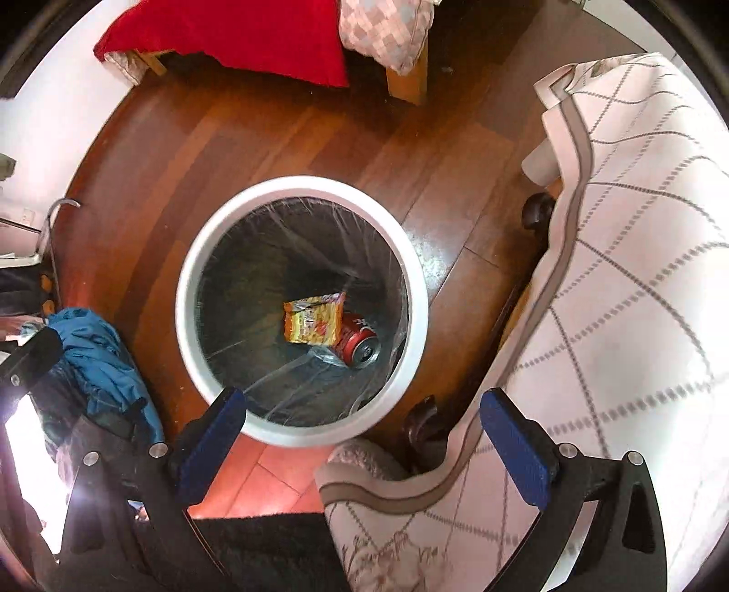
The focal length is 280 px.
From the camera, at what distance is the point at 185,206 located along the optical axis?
0.594 meters

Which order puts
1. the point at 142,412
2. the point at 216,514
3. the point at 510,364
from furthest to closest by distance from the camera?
1. the point at 216,514
2. the point at 142,412
3. the point at 510,364

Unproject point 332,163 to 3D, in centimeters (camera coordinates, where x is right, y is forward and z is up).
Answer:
(-6.4, 53.9, 30.9)

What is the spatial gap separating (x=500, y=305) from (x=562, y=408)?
1.287 ft

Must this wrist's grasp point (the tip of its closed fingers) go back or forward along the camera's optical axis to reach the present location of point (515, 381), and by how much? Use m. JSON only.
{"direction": "forward", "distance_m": 0.040}

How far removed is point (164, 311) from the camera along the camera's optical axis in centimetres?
57.5

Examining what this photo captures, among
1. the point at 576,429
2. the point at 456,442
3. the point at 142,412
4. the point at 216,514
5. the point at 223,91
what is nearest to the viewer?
the point at 576,429

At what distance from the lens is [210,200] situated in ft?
1.907

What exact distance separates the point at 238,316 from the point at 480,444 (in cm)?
30.9

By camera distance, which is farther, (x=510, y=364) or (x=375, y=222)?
(x=375, y=222)

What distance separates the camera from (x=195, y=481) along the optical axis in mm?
62

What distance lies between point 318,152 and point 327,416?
537mm

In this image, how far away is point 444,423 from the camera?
0.431m

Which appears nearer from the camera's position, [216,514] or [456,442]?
[456,442]

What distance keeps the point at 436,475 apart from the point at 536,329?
15.5 centimetres

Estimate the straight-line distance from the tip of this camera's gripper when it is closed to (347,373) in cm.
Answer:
29.8

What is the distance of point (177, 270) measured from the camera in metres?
0.578

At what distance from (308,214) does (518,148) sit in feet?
1.713

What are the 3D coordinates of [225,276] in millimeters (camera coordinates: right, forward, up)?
(-160, 300, 38)

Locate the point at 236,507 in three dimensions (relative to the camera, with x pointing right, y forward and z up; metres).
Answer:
(-0.304, 0.506, -0.478)

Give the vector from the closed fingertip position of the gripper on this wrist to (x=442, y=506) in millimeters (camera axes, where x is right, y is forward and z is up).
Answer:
(58, 37, -110)

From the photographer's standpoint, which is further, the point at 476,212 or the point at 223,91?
the point at 223,91

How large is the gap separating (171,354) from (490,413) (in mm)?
696

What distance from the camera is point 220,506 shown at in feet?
1.680

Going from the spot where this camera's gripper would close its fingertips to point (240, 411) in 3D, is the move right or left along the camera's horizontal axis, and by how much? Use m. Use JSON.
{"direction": "left", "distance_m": 0.050}

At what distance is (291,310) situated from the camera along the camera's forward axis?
42.7cm

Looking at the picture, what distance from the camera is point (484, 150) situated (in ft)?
1.619
